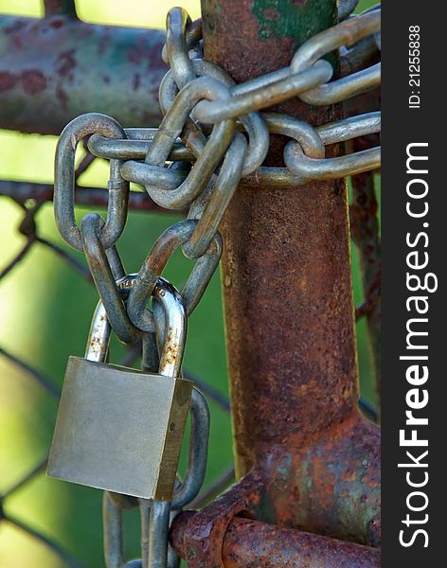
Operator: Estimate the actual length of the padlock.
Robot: 7.8 cm
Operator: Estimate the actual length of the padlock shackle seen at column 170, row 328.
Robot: 3.4 cm
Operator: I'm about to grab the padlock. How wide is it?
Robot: 4.5 cm
